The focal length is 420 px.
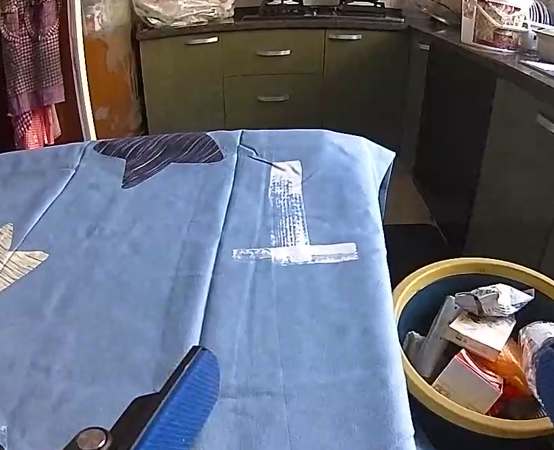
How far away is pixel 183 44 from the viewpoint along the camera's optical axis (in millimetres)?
1761

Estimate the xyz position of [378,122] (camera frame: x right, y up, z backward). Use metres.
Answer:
(0.476, 0.500, -1.942)

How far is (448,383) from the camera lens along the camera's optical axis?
304 millimetres

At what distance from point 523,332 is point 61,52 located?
152.1 cm

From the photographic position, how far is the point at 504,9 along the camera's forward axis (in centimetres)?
100.1

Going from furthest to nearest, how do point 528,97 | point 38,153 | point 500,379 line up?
point 528,97, point 38,153, point 500,379

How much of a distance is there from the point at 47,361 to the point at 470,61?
4.199 feet

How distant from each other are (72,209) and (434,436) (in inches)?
18.95

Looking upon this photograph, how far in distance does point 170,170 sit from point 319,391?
0.39 metres

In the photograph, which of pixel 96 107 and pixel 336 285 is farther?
pixel 96 107

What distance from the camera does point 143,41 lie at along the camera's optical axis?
5.712ft

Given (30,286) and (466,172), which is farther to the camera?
(466,172)

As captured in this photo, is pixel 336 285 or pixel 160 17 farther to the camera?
pixel 160 17

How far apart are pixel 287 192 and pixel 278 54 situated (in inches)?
58.52

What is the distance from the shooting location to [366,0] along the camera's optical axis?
6.042 ft

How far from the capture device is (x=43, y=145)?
1.40 m

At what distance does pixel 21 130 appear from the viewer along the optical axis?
50.92 inches

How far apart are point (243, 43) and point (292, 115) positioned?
416mm

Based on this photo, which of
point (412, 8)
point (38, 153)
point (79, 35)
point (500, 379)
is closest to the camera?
point (500, 379)

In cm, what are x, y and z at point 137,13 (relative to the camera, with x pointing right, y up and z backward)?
(-68.0, 94.2, -166.1)

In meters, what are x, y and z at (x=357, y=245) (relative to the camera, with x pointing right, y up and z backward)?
(0.077, -0.020, -0.396)

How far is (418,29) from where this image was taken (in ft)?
5.12

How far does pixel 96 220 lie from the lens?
46.8 cm
